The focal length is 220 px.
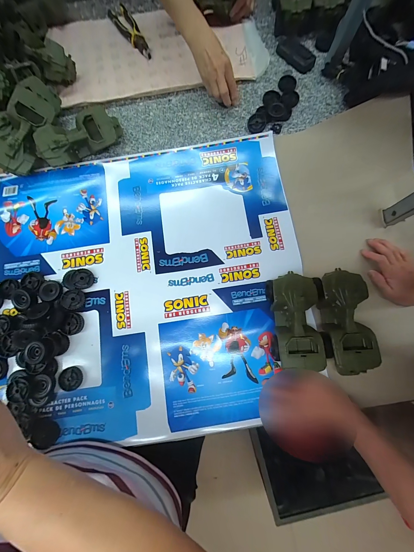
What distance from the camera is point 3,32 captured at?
1.739ft

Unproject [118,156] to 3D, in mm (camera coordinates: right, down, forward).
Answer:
(-216, -293, 550)

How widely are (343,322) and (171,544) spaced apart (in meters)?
0.386

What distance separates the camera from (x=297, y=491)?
788 mm

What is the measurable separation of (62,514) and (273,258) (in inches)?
18.40

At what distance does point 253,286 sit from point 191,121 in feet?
1.457

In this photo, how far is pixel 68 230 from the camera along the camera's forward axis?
1.702 feet

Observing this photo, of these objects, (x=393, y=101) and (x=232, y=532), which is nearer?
(x=393, y=101)

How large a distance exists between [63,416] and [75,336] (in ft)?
0.507

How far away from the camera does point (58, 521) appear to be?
19.4 centimetres

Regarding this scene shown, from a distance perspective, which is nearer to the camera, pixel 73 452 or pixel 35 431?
pixel 73 452

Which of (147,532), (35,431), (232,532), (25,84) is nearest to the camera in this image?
(147,532)

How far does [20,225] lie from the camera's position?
0.516 meters

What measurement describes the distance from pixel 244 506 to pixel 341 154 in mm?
1352

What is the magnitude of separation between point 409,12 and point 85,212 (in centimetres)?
92.1

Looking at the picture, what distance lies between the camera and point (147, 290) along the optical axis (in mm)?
487

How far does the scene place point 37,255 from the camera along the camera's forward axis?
50.8 centimetres

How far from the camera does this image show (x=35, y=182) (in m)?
0.535

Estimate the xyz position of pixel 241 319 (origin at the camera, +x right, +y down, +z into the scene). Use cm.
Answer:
(7.3, 9.1, 47.1)

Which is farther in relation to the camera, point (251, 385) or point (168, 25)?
point (168, 25)

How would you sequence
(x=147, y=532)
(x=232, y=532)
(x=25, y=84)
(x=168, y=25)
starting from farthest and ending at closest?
1. (x=232, y=532)
2. (x=168, y=25)
3. (x=25, y=84)
4. (x=147, y=532)

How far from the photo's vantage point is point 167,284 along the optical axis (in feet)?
1.600

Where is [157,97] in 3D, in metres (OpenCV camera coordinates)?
(-0.127, -0.461, 0.580)
